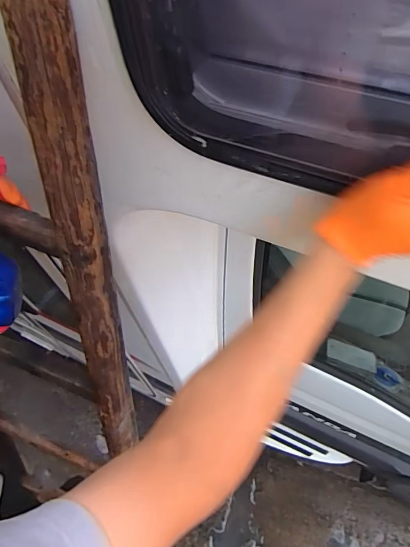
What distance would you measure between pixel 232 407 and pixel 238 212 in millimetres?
217

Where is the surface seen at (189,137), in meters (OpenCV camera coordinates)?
(-0.013, -0.133, 0.356)

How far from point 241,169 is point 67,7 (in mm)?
196

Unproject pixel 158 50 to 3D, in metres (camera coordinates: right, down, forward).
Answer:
(-0.035, -0.174, 0.285)

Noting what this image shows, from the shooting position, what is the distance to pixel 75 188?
37.2 cm

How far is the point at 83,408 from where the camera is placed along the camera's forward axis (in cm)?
90.7

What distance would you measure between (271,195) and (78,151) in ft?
0.631

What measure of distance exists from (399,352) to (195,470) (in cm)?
127.8

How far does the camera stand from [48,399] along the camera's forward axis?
909mm

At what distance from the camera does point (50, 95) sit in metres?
0.319

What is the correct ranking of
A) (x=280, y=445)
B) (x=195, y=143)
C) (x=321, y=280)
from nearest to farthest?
1. (x=321, y=280)
2. (x=195, y=143)
3. (x=280, y=445)

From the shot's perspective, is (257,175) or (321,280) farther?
(257,175)

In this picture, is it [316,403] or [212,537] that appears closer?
[316,403]

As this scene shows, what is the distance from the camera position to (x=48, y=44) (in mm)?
298

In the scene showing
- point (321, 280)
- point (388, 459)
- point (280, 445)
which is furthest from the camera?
point (280, 445)

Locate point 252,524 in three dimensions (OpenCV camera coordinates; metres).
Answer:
(0.281, 1.397, 2.146)

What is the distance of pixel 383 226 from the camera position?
0.879ft

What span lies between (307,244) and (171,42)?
0.790 ft

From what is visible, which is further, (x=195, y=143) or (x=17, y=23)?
(x=195, y=143)

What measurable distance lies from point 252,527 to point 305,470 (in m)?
0.426

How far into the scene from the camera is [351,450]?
166.8 centimetres

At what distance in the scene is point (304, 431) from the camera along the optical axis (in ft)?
5.820

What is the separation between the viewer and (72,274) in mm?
438
